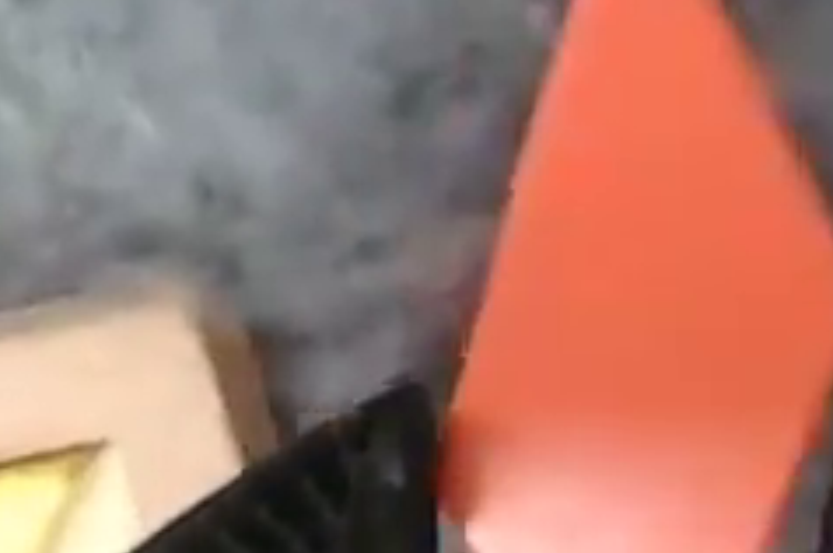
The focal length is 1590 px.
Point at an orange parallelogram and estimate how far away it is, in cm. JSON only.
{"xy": [645, 313], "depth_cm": 11.1}
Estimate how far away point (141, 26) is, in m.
0.118
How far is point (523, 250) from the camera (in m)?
0.112
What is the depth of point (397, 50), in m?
0.115
